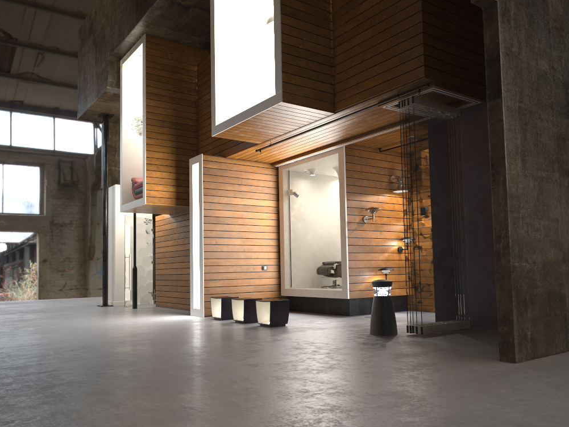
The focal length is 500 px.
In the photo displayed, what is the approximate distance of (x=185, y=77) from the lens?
10.9 meters

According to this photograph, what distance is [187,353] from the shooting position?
511 centimetres

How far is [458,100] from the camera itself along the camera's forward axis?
6832 mm

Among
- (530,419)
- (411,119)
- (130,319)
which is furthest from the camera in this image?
(130,319)

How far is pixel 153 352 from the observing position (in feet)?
17.3

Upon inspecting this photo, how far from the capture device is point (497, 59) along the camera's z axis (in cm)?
458

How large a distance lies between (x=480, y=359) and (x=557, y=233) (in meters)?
1.48

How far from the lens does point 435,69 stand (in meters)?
6.15

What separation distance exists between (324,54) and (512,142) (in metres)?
3.52

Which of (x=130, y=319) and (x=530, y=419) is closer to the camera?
(x=530, y=419)

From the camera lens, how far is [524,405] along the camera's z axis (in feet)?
9.76

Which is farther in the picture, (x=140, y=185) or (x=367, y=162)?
(x=140, y=185)

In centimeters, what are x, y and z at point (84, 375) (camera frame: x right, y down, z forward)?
(-165, 134, 411)

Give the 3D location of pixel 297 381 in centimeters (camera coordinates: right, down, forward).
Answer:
(9, 126, 374)

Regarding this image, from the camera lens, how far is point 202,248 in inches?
371

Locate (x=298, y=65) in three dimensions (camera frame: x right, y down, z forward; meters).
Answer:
(0.19, -2.03, 6.99)

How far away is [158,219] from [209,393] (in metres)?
9.62

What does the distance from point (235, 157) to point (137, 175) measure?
295 cm

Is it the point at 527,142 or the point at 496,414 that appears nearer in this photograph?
the point at 496,414

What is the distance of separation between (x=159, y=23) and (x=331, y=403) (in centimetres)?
900

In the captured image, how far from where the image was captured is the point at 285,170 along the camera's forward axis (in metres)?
10.5

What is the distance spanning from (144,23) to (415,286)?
7475 mm

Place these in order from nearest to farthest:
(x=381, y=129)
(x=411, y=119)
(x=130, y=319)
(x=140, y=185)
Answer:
(x=411, y=119) → (x=381, y=129) → (x=130, y=319) → (x=140, y=185)
